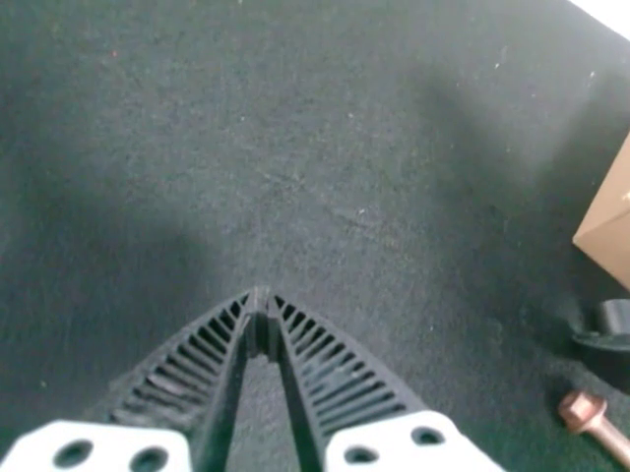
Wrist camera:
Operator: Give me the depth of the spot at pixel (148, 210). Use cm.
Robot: 18.0 centimetres.
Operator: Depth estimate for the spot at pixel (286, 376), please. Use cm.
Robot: 10.4 centimetres.
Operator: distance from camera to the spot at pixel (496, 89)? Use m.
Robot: 0.270 metres.
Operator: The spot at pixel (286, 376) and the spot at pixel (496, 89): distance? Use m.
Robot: 0.236 metres.
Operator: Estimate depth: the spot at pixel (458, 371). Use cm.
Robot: 18.7 centimetres.
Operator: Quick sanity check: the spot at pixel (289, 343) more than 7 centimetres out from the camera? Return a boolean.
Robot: True
